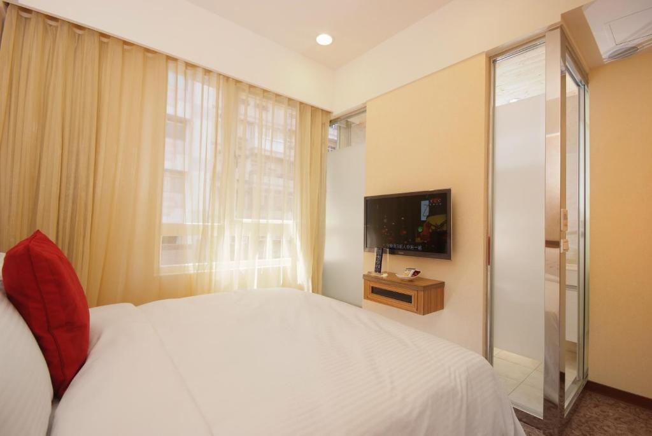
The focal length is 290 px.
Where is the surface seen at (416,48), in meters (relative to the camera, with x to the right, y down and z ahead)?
(0.84, -1.58, 2.68)

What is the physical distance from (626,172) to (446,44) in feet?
5.50

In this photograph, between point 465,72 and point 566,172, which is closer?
point 566,172

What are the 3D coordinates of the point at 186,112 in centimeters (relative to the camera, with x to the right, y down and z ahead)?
(-130, -98, 268)

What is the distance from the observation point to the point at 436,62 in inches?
98.5

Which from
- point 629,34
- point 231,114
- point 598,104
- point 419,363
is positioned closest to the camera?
point 419,363

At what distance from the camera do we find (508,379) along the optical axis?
2.03m

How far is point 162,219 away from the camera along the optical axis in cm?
253

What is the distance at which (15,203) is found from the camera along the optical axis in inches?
78.3

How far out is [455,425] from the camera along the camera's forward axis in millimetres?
905

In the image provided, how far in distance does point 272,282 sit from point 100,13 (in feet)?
9.01

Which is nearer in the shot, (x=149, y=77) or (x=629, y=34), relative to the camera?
(x=629, y=34)

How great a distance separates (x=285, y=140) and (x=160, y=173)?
1372mm

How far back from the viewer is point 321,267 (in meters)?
3.64

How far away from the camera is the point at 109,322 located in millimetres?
1229

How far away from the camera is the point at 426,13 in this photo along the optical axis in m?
2.59

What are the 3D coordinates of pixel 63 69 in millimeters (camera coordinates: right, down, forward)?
(-1970, -1112, 2158)

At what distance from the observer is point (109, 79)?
2.32 m

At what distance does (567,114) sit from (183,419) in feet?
8.40

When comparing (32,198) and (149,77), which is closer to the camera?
(32,198)

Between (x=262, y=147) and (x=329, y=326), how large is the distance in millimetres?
2301

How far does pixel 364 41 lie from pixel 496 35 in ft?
4.39

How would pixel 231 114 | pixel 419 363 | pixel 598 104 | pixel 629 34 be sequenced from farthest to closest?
pixel 231 114, pixel 598 104, pixel 629 34, pixel 419 363
